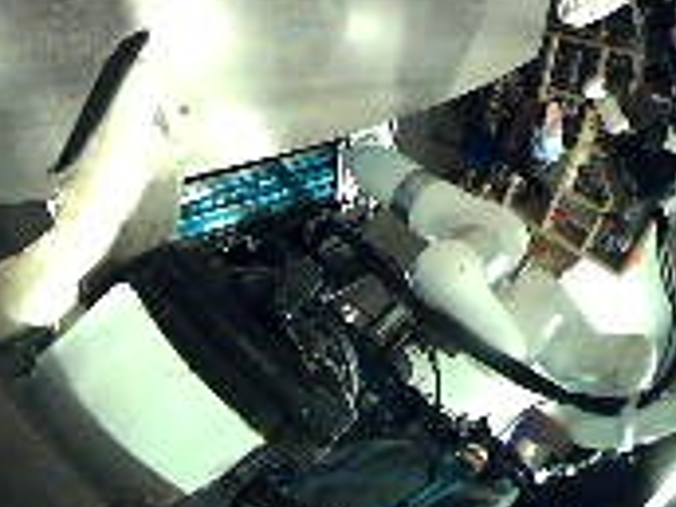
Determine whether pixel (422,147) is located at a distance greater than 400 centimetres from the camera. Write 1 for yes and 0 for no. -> 0
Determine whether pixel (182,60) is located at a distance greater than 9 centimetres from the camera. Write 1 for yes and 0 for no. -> 1
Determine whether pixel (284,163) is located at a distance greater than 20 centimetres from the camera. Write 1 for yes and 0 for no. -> 1
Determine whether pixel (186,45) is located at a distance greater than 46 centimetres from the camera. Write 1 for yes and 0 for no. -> 0
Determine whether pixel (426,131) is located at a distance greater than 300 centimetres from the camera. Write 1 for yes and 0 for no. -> 0
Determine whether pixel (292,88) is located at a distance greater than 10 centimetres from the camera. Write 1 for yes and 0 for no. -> 1
